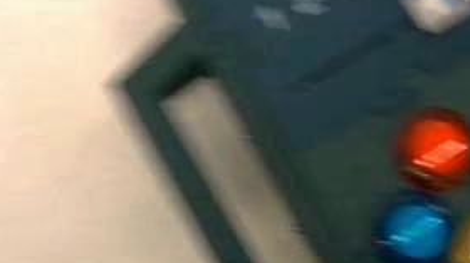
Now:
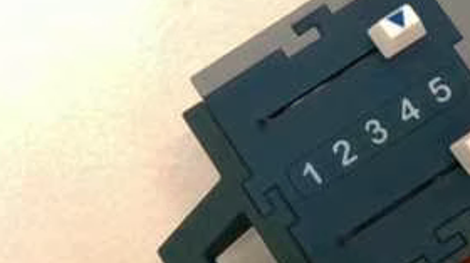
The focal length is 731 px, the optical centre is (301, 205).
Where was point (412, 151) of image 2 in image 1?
[376, 5]
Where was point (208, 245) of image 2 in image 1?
[163, 85]
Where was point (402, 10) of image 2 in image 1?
out of view
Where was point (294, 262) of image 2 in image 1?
[252, 105]
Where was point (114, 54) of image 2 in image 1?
out of view
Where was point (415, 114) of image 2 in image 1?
out of view
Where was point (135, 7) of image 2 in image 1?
out of view
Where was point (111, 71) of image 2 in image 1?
out of view
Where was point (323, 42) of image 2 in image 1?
out of view
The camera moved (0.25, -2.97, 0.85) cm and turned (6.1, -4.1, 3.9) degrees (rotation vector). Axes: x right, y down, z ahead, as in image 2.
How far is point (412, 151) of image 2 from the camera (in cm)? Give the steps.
In image 1: (376, 5)
Lens distortion: small
With the camera's turn undone = (376, 5) rotated by (-6.1, 4.1, -3.9) degrees = (416, 79)
Parallax in y = 79 − 151 = -72 px
Pixels from centre = 79 − 205 = -126 px
Depth = (focal length × move down − pixels from centre × move ahead) ÷ parallax = (731 × (-2.97) − (-126) × 0.85) ÷ (-72) = (-2171.07 − (-107.1)) ÷ (-72) = -2063.97 ÷ (-72) = 28.7 cm
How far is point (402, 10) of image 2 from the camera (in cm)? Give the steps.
In image 1: out of view, so can't triangulate
Estimated depth ≈ 27.4 cm
